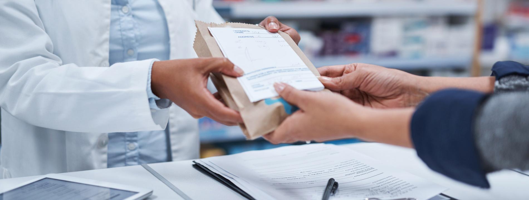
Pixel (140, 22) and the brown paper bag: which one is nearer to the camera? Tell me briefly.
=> The brown paper bag, it seems.
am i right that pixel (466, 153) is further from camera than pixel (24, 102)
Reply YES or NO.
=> NO
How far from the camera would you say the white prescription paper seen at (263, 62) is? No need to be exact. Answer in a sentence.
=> That's 90 cm.
